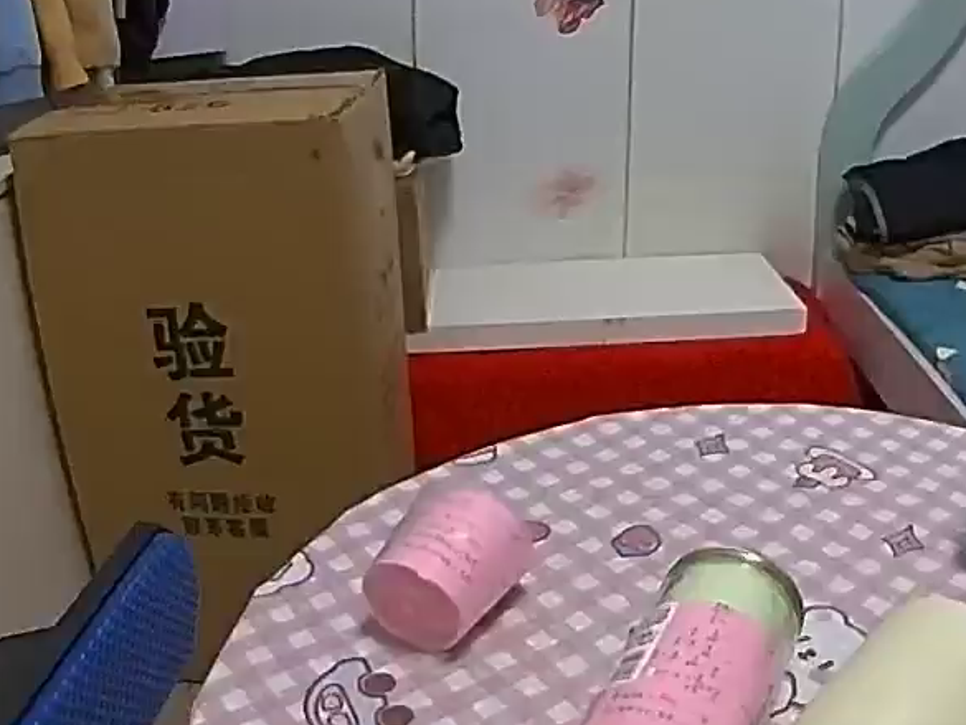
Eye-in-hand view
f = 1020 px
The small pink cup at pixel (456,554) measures 6.1 cm across.
